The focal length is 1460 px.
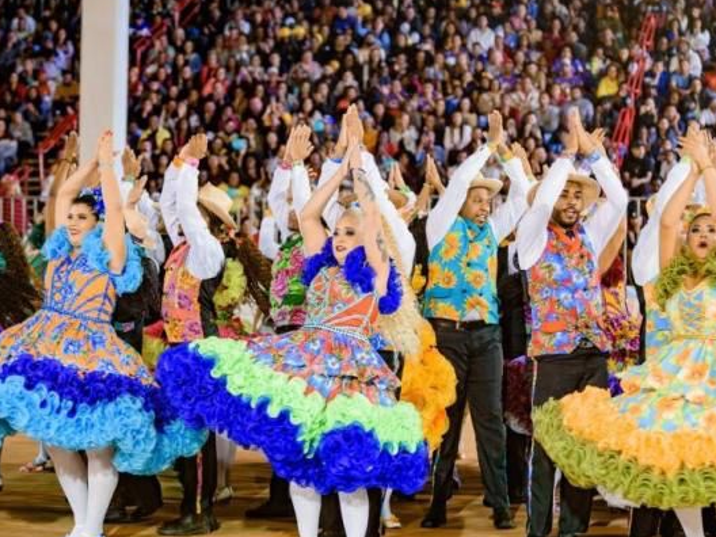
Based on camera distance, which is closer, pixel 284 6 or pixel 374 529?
pixel 374 529

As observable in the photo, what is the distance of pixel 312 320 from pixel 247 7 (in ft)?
44.3

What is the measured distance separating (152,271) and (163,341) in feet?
2.83

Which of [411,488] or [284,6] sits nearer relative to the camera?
[411,488]

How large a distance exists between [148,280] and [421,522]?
190 cm

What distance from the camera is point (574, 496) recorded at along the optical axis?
6.50m

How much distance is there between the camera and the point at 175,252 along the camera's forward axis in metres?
7.58

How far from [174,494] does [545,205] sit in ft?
10.4

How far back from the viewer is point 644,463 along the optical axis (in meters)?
5.49

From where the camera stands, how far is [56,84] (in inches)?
726

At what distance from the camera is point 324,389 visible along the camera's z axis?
598 centimetres

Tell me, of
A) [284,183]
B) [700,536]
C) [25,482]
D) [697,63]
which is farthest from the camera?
[697,63]

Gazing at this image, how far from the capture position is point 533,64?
55.5 ft

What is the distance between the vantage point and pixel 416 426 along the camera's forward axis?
6.12m

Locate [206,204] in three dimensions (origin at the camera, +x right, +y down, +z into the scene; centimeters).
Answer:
(-79, -34, 760)

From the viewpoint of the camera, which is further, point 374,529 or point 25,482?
point 25,482

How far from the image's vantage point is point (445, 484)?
24.3ft

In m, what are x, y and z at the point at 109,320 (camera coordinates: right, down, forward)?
(-1.13, 0.24, 6.62)

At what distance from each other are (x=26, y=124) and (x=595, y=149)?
12.1 metres

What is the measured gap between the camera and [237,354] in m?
6.07

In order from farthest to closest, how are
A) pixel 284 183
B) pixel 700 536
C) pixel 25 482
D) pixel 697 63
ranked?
pixel 697 63
pixel 25 482
pixel 284 183
pixel 700 536

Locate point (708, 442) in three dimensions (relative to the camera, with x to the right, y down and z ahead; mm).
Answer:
(1311, 652, 5443)

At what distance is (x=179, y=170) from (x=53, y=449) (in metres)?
1.65
